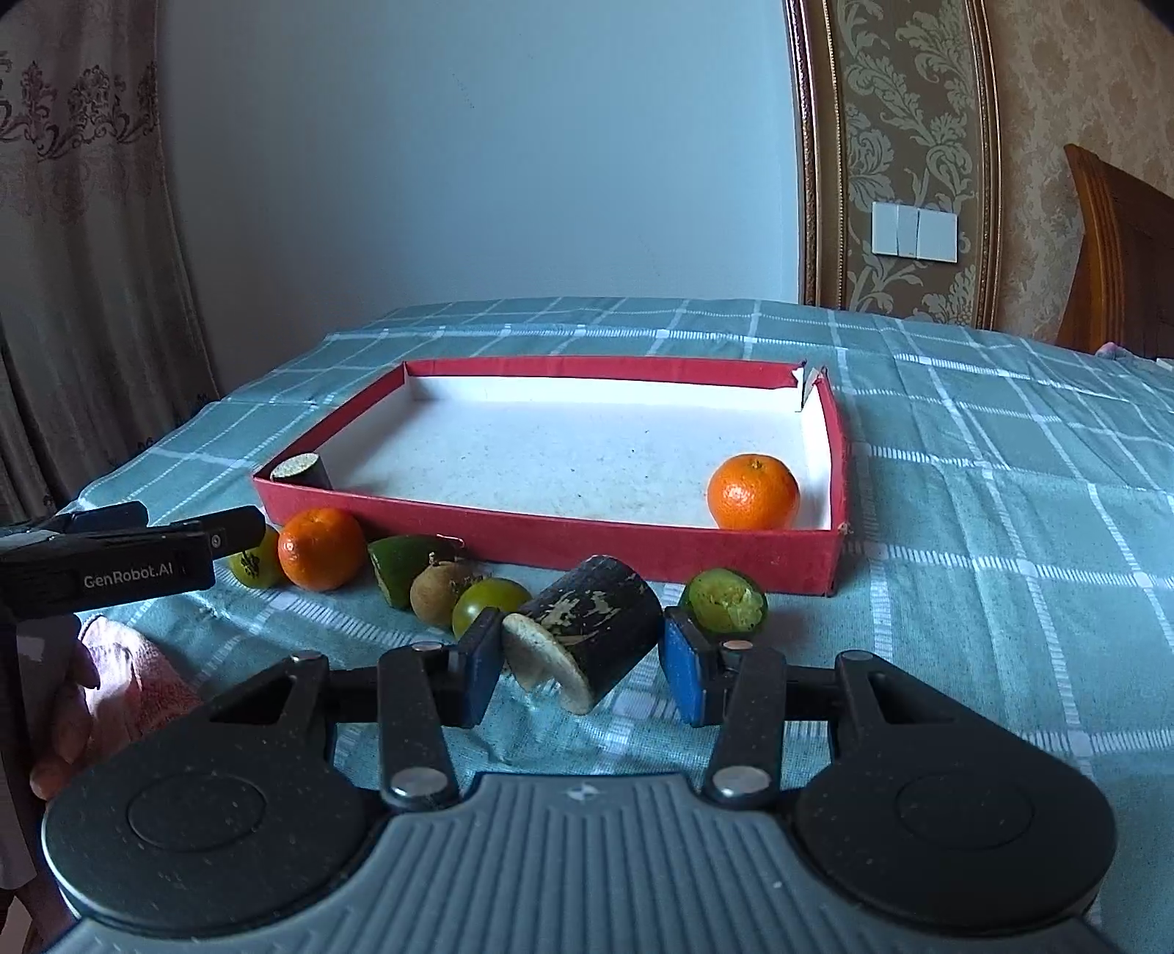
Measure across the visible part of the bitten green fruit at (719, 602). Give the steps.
Real size ~ 3.1 cm
Endpoints: (679, 604), (766, 601)
Size in pixels = sqrt((766 - 679)**2 + (604 - 601)**2) = 87 px
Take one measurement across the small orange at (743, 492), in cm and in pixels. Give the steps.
Real size ~ 4.3 cm
Endpoints: (706, 492), (800, 492)
Size in pixels = 800 - 706 = 94 px
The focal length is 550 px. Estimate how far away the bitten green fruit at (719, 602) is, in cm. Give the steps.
Distance = focal length * real size / size in pixels = 550 * 3.1 / 87 = 19.6 cm
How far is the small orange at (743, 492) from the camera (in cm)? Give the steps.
Distance = focal length * real size / size in pixels = 550 * 4.3 / 94 = 25.2 cm
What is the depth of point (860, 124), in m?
0.64
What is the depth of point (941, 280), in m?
0.75
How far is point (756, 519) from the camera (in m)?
0.23
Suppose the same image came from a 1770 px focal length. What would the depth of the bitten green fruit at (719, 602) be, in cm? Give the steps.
Distance = focal length * real size / size in pixels = 1770 * 3.1 / 87 = 63.1 cm
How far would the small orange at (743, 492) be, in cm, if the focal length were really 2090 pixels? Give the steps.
Distance = focal length * real size / size in pixels = 2090 * 4.3 / 94 = 95.6 cm
